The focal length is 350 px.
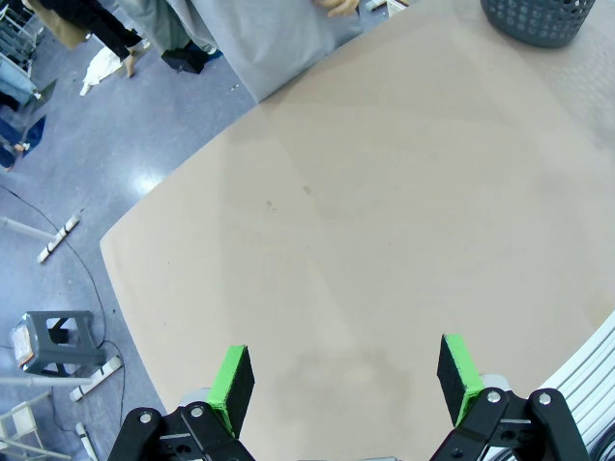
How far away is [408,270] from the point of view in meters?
0.421

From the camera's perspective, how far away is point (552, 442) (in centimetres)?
6.2

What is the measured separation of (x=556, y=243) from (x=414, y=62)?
0.344 m

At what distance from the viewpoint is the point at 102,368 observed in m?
1.504

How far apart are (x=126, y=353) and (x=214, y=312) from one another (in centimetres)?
138.2

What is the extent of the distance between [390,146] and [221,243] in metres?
0.279

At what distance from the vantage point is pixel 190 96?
181.5cm

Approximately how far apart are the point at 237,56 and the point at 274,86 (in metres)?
0.086

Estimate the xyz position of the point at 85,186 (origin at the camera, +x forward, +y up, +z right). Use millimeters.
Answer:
(1892, 285, -1401)

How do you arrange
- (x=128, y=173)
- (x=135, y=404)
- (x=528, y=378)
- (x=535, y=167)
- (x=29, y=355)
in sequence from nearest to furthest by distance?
(x=528, y=378) → (x=535, y=167) → (x=29, y=355) → (x=135, y=404) → (x=128, y=173)

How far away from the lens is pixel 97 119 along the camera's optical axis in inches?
80.08

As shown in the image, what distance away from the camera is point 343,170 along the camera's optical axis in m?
0.480

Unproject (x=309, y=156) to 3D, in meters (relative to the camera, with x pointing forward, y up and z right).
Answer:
(0.501, 0.108, 0.003)

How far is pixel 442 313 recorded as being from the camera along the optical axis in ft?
1.296

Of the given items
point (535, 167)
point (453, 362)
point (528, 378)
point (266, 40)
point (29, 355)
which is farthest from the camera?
point (29, 355)

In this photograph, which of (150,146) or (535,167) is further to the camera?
(150,146)

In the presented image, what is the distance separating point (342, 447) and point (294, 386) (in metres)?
0.104

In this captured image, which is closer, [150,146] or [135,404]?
[135,404]

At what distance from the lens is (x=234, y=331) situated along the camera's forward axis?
18.27 inches

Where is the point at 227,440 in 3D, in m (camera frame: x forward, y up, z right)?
(0.083, -0.058, -0.022)

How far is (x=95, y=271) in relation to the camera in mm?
1692

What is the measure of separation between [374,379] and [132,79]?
240.0 cm
